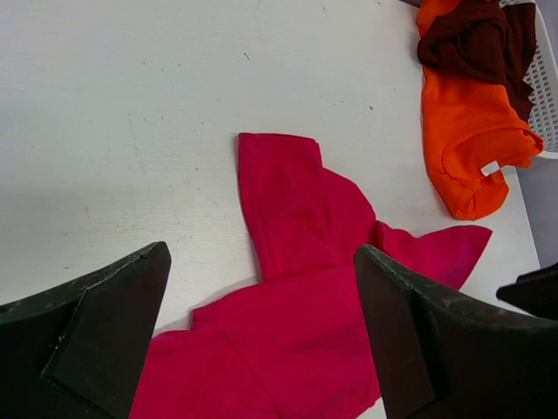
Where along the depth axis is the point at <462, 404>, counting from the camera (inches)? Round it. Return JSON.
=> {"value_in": 3}
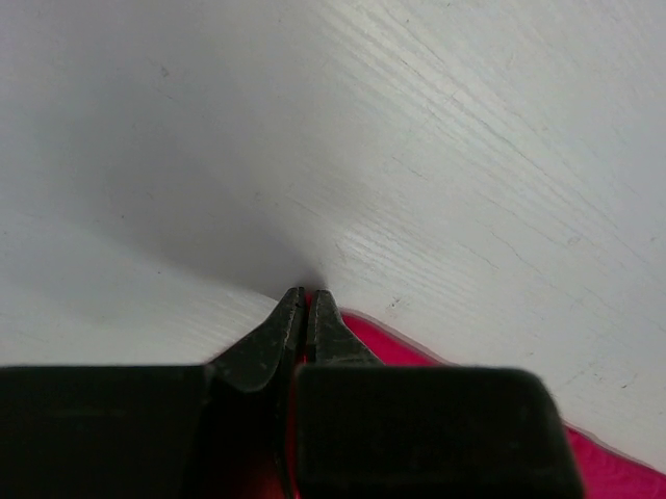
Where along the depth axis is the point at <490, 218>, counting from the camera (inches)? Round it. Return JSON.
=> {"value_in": 5}
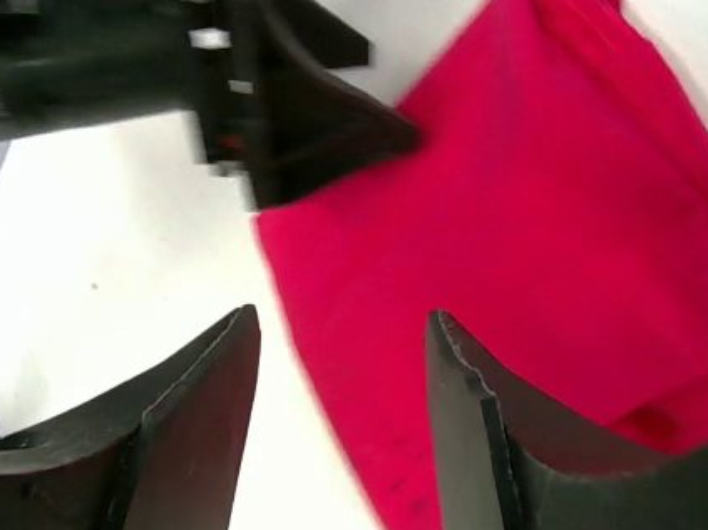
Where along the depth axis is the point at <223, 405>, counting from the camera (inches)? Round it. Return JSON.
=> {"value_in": 5}
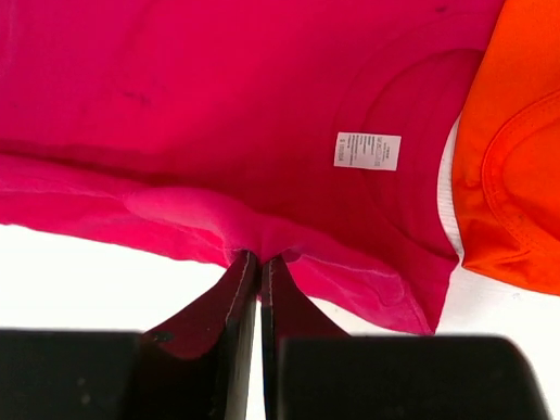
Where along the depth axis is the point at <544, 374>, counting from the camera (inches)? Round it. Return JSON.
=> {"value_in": 12}
